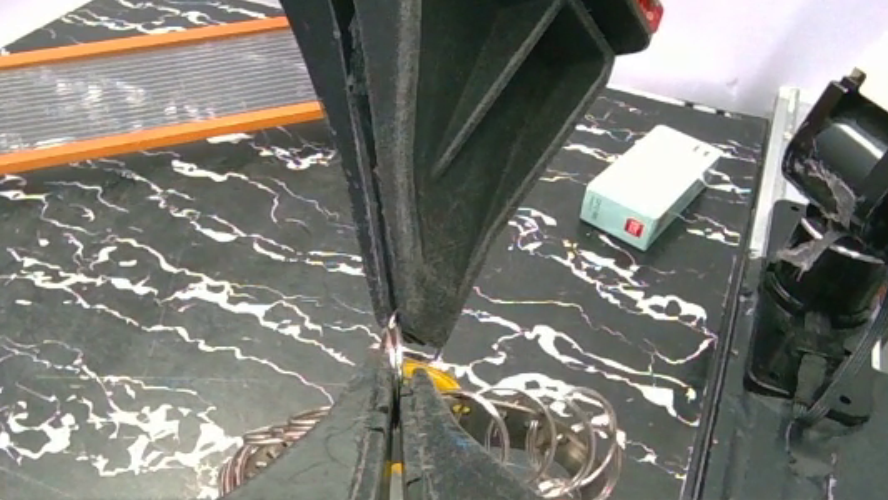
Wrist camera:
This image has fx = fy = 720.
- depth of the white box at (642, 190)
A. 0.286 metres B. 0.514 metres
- B
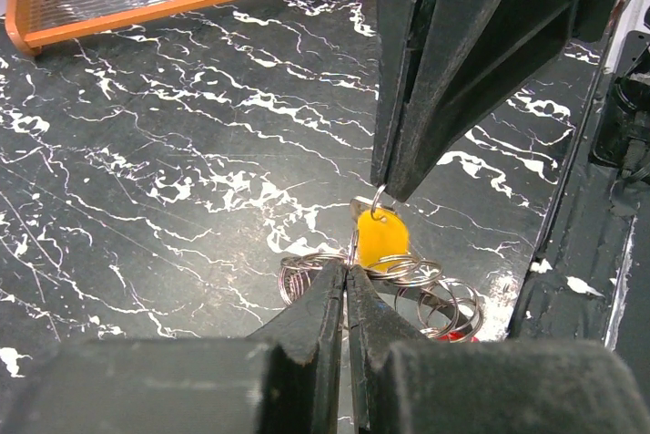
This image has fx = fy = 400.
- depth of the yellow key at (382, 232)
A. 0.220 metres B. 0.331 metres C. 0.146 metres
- C
